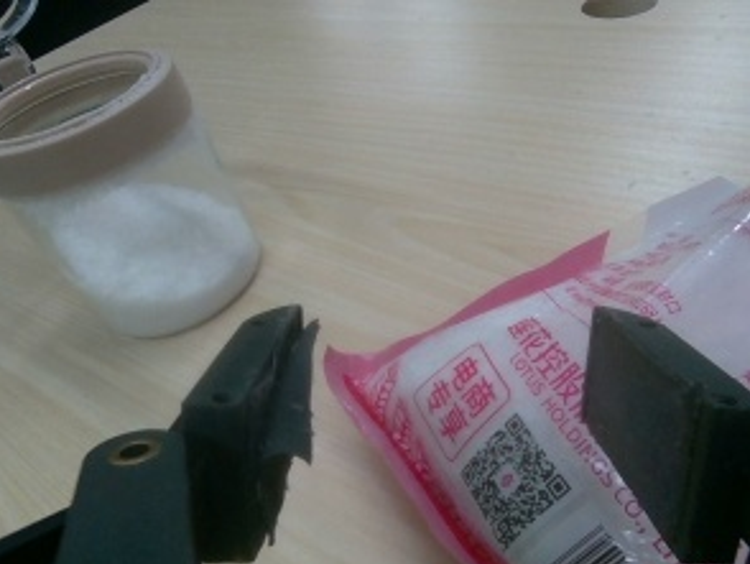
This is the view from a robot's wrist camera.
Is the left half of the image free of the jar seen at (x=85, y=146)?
no
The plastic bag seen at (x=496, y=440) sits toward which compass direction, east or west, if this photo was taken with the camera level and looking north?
east
